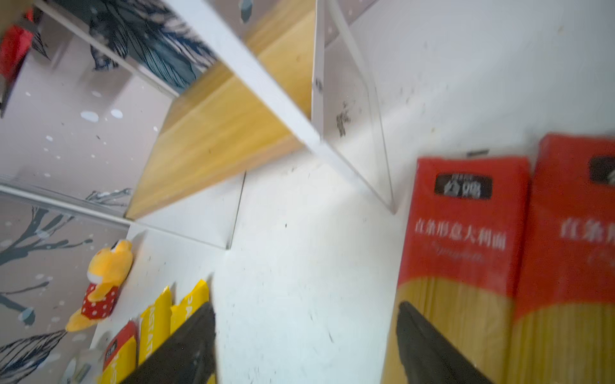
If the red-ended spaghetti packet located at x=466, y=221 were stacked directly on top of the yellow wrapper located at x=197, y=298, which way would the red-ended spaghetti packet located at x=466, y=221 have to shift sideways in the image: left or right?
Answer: left
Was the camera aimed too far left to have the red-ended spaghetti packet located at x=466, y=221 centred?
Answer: yes
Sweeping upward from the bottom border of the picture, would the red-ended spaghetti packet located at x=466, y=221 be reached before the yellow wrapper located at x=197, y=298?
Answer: no
